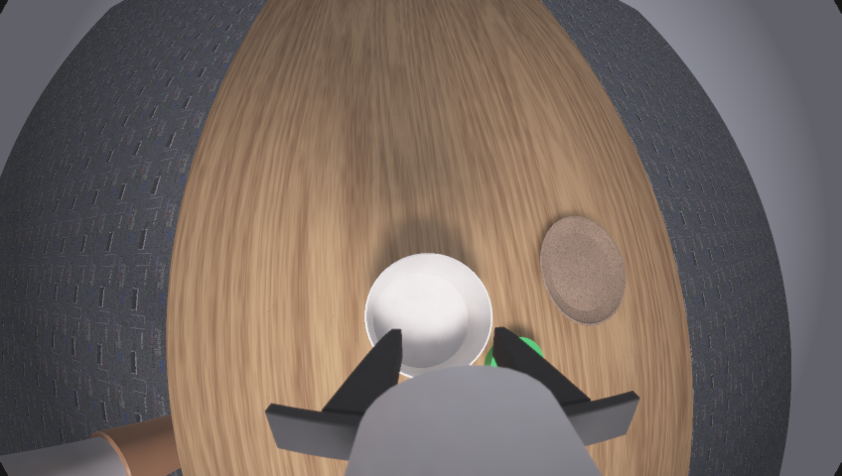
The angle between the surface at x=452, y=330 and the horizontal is 0 degrees.
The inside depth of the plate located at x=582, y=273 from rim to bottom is 0.009 m.
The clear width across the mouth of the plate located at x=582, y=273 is 0.132 m.
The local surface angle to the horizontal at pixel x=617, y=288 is 28 degrees.
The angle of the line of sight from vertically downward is 21 degrees.
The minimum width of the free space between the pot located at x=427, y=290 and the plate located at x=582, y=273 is 0.087 m.
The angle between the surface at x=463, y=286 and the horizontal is 83 degrees.
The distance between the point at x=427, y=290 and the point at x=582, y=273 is 0.193 m.
